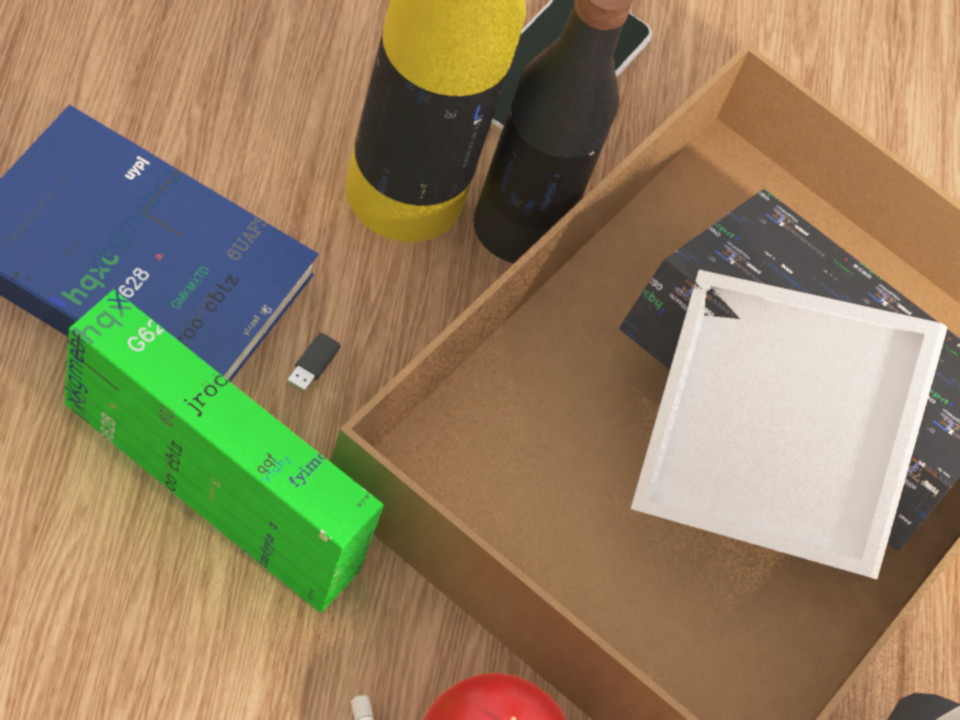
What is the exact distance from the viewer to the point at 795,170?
55.89 inches

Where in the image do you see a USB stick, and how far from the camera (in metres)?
[313,361], 1.275 metres

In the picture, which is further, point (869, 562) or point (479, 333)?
point (479, 333)

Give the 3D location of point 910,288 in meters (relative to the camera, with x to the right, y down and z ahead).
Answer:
(0.279, -0.046, 1.397)

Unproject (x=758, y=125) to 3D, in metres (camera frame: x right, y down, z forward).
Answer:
(0.183, -0.154, 1.415)

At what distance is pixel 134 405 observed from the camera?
1.177 m

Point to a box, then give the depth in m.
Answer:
(218, 451), 1.148 m

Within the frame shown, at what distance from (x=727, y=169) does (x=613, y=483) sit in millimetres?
256

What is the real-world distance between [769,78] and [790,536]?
0.343 meters

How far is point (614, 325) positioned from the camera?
1.336 meters

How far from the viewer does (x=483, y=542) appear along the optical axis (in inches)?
45.68

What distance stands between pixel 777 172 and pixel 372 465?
0.397 meters

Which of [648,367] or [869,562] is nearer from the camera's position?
[869,562]

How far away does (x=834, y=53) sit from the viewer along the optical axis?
4.895 feet

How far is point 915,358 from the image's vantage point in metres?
1.165

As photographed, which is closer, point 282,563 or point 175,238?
point 282,563

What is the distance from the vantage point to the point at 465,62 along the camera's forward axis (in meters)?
1.190

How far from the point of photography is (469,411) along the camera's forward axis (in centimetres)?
128.4

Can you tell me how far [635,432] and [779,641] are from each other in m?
0.153
